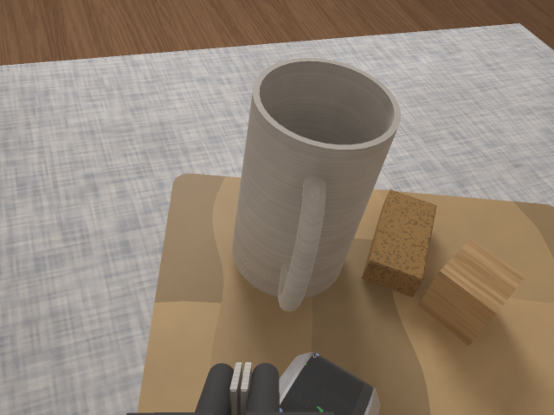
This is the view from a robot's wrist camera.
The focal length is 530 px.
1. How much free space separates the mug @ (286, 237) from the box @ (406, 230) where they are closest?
1.3 centimetres
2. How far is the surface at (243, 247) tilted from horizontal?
90 degrees
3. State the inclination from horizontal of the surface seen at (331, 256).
90 degrees
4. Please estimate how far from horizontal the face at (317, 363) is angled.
40 degrees
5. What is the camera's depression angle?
47 degrees
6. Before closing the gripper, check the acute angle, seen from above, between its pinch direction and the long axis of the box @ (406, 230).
71 degrees
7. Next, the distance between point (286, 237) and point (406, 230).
9.7 centimetres
